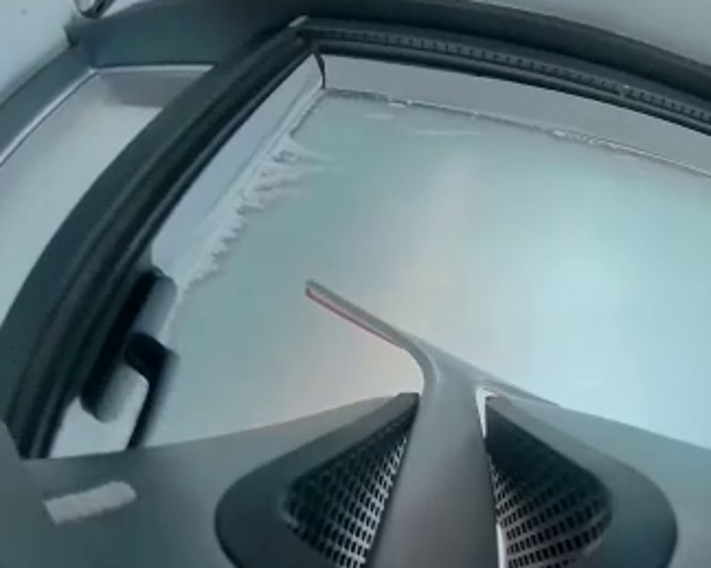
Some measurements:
Depth comparison between pixel (560, 115) and pixel (306, 378): which is farther?
pixel (560, 115)
Now find how far pixel (306, 378) is from pixel (424, 169). (Unit: inches) Digits only.
9.1
Say whether pixel (356, 71) is located less than 12 inches from the camera that shot this. Answer yes or no.
no
Pixel (176, 47) and pixel (466, 130): which one is nearer to the camera?
pixel (466, 130)
I'd like the distance from the camera to pixel (424, 169). (Unit: inches) Digits only.
13.0
